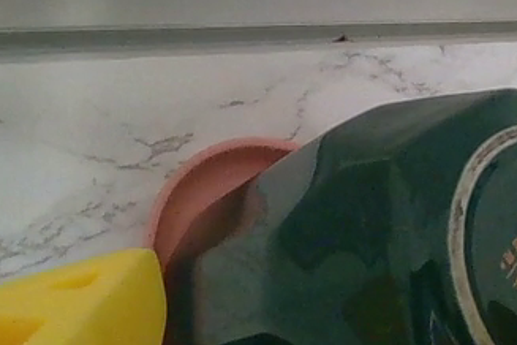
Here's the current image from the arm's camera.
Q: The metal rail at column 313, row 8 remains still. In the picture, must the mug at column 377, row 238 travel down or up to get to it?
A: up
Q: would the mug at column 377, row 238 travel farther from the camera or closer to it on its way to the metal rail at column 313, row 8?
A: farther
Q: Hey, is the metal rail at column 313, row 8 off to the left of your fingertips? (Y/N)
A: Y
